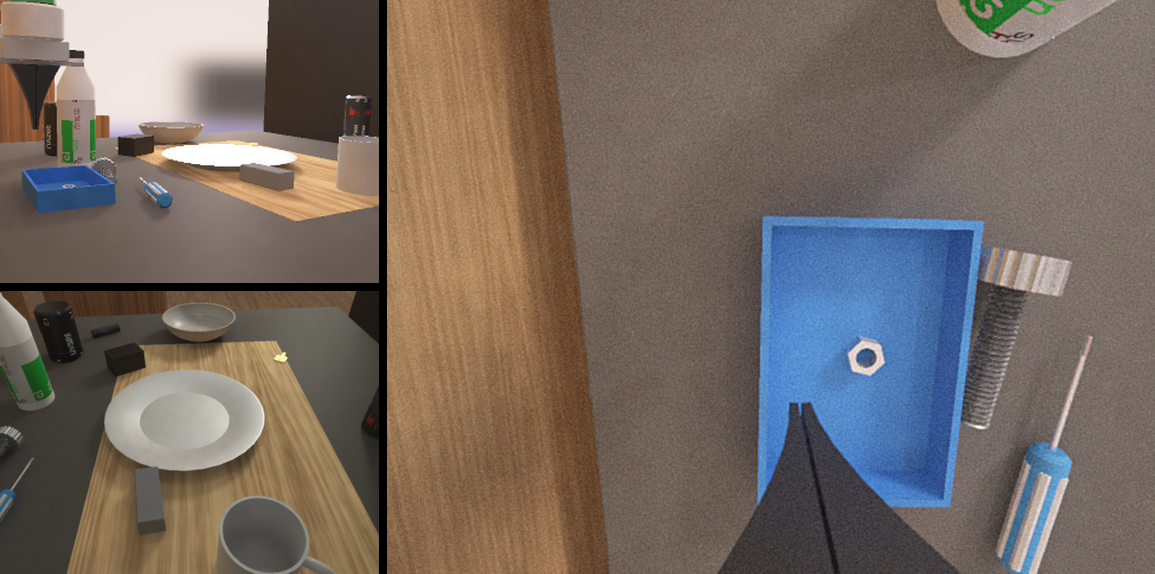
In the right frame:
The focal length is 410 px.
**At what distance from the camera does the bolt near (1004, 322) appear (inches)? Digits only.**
7.2

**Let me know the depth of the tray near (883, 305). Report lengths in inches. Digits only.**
8.0

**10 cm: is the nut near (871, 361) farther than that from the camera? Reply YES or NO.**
YES

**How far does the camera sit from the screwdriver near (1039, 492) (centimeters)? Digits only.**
20.6

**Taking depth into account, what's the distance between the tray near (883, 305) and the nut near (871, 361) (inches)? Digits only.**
1.1

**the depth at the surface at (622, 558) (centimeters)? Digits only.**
23.0

